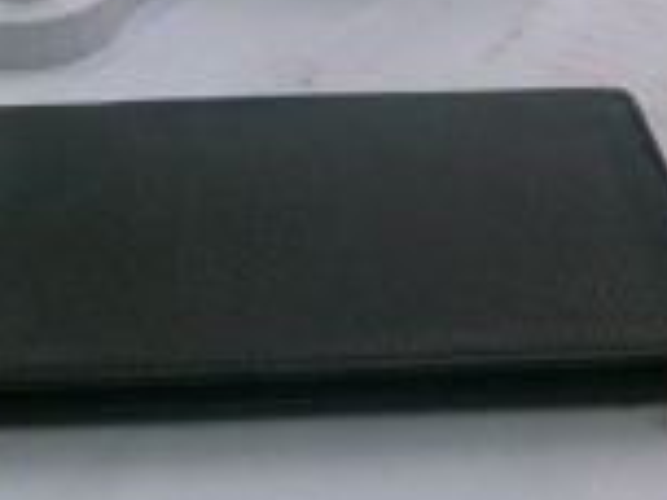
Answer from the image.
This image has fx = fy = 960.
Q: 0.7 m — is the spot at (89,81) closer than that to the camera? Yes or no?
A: yes
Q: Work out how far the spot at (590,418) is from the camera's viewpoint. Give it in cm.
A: ~19.9 cm
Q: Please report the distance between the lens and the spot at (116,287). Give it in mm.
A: ~196 mm
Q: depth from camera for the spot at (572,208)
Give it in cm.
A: ~22.2 cm
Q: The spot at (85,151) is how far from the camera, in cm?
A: ~22.8 cm
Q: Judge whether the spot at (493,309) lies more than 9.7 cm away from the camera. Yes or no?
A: yes
